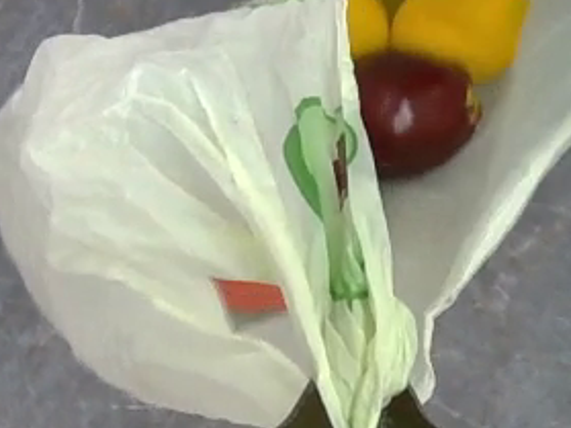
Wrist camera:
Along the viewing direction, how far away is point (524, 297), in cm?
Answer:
44.4
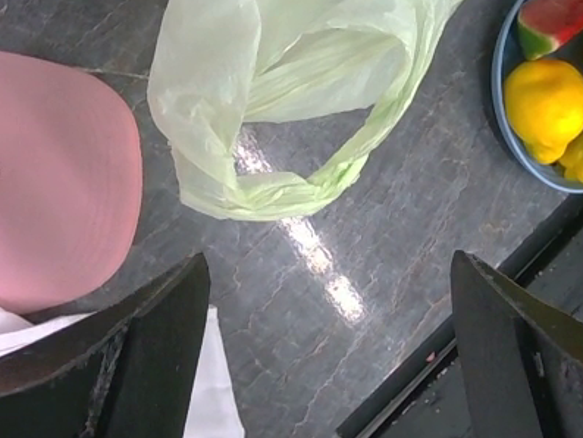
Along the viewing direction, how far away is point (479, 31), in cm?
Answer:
47.5
